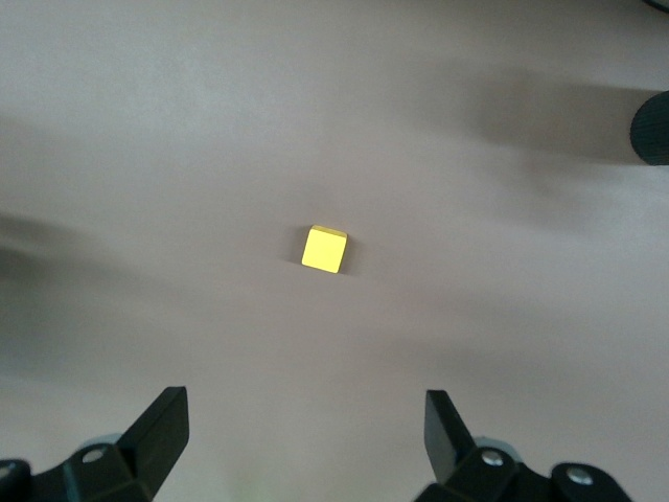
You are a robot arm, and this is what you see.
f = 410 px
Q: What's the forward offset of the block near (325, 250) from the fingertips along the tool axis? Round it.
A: around 0.37 metres
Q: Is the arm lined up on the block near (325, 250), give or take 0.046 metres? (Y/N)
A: Y
